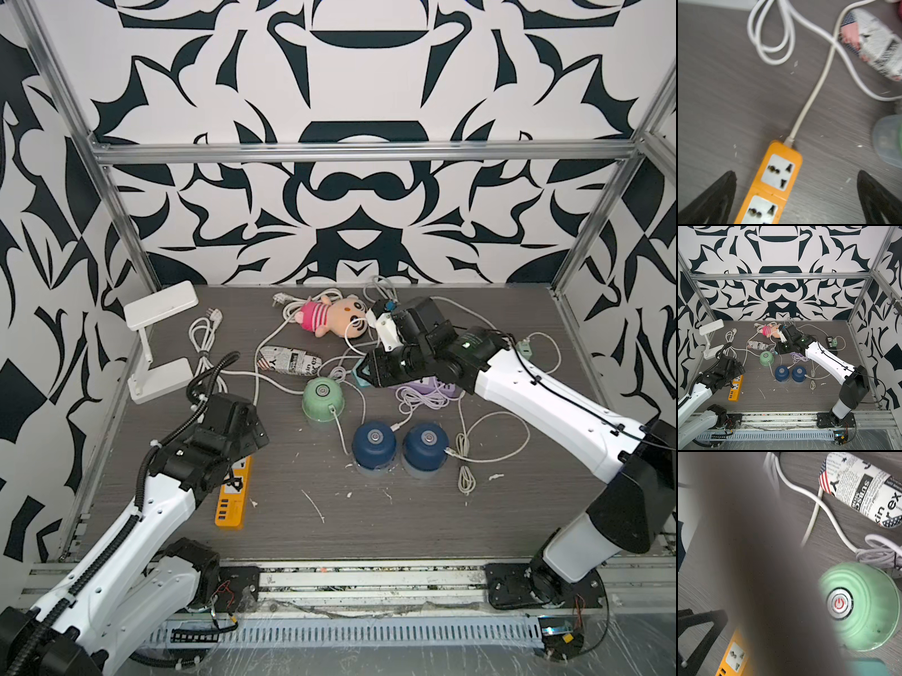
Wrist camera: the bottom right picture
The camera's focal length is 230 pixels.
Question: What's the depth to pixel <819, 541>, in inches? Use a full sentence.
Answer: In this image, the depth of pixel <819, 541> is roughly 15 in.

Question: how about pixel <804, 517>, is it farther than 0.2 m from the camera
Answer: yep

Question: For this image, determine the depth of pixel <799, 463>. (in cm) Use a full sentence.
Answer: Pixel <799, 463> is at a depth of 44 cm.

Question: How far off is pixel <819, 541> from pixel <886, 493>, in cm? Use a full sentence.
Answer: The Euclidean distance from pixel <886, 493> to pixel <819, 541> measures 14 cm.

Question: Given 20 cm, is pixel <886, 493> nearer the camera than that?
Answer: nope

